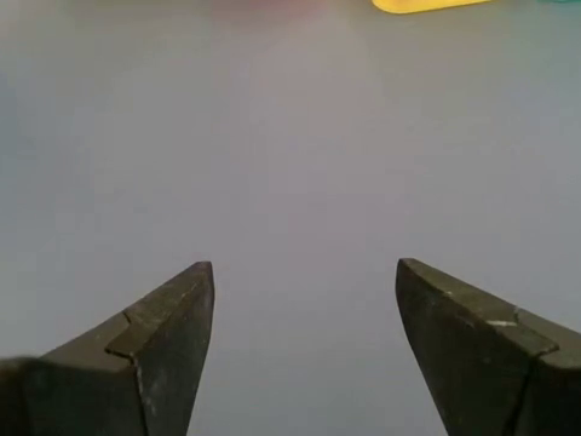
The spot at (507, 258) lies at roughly 18.6cm from the camera.
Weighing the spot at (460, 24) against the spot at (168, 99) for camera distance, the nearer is the spot at (168, 99).
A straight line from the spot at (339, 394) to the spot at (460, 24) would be 27.1cm long.
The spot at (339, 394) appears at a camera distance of 15.0cm.
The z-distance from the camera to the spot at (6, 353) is 15.1cm.
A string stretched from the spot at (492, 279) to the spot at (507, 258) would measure 1.5cm.
